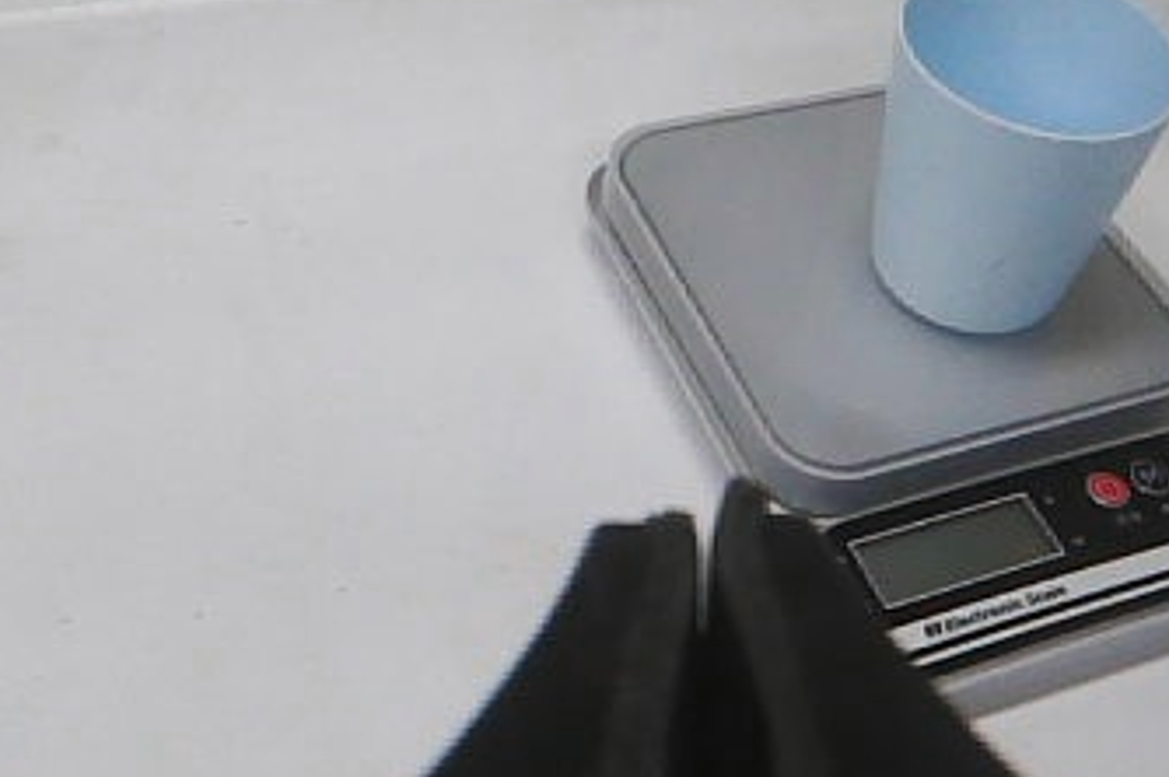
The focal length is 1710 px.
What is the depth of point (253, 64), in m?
0.58
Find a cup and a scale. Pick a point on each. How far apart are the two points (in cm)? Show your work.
Cup: pixel (1034, 82), depth: about 47.9 cm
Scale: pixel (1051, 505), depth: about 45.8 cm
Offset across the image: about 11.5 cm
Depth offset = 47.9 - 45.8 = 2.1 cm
Distance = sqrt(offset across the image^2 + depth offset^2) = sqrt(11.5^2 + 2.1^2) = 11.7 cm
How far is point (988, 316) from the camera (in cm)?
47.0
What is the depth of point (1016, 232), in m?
0.44
